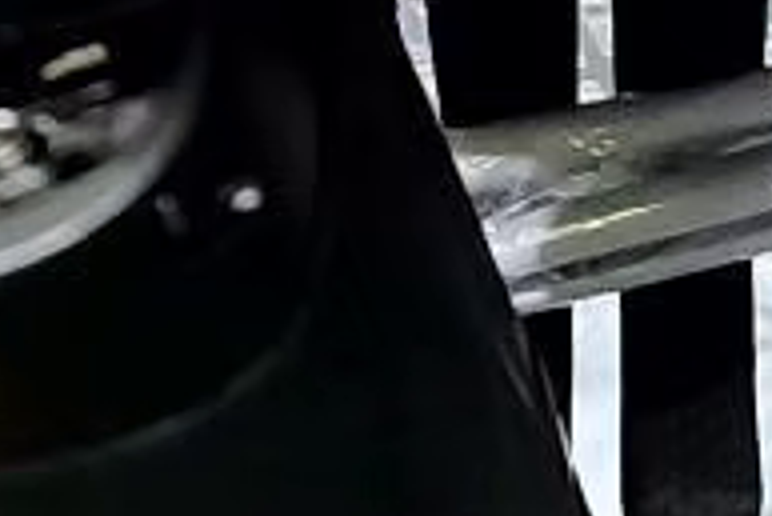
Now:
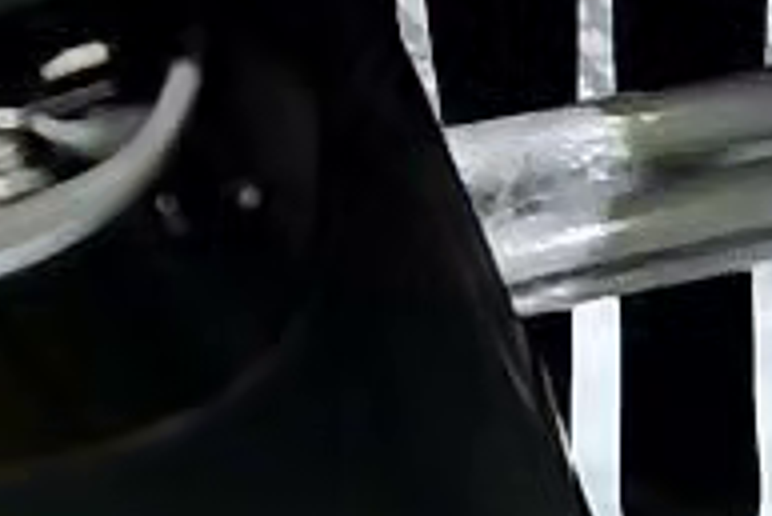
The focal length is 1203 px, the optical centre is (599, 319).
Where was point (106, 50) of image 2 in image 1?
on the gripper
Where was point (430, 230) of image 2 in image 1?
on the gripper
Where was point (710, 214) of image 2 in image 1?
moved
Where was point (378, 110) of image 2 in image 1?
on the gripper
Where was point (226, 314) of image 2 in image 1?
on the gripper
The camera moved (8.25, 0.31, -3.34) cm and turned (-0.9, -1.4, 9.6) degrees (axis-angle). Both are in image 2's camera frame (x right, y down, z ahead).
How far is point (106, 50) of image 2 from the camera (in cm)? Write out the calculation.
Match in image 1: it moves with the camera, so can't triangulate
Depth ≈ 5.5 cm
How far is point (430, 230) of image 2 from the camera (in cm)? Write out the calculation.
Match in image 1: it moves with the camera, so can't triangulate
Depth ≈ 6.3 cm
